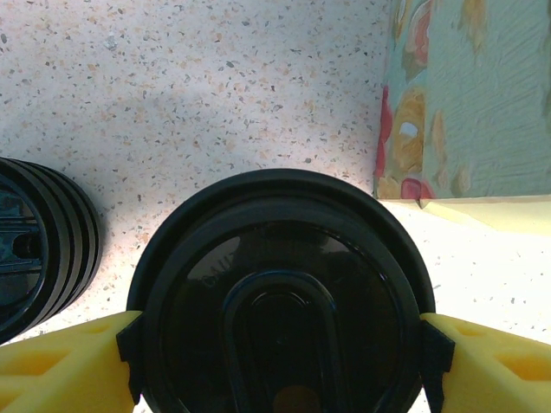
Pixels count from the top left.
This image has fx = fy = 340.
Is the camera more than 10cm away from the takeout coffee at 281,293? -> No.
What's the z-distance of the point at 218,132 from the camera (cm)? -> 20cm.
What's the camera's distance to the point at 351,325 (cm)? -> 8cm.
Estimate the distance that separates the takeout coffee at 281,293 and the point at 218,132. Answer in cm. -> 14cm.
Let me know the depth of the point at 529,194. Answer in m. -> 0.08m.
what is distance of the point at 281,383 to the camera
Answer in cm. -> 8cm.
